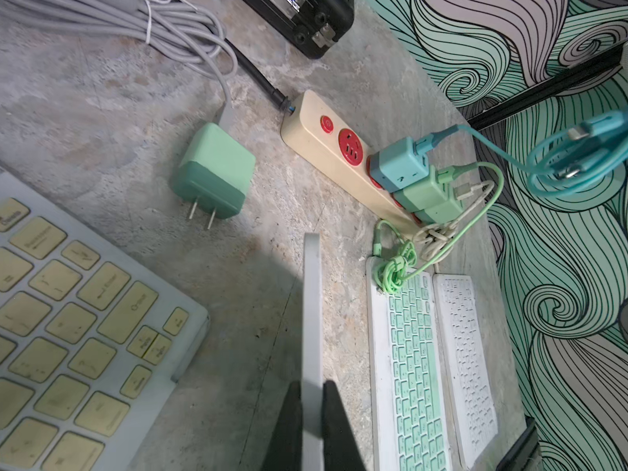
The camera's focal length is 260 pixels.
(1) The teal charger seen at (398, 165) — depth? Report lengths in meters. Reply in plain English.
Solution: The estimated depth of the teal charger seen at (398, 165) from the camera is 0.261 m.
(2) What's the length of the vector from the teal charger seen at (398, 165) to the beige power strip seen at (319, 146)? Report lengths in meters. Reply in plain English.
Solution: The real-world distance between the teal charger seen at (398, 165) and the beige power strip seen at (319, 146) is approximately 0.080 m.
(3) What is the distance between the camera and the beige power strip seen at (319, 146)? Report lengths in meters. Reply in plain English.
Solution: The camera's distance to the beige power strip seen at (319, 146) comes out to 0.251 m.
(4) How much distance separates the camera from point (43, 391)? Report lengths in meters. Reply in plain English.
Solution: The depth of point (43, 391) is 0.119 m.
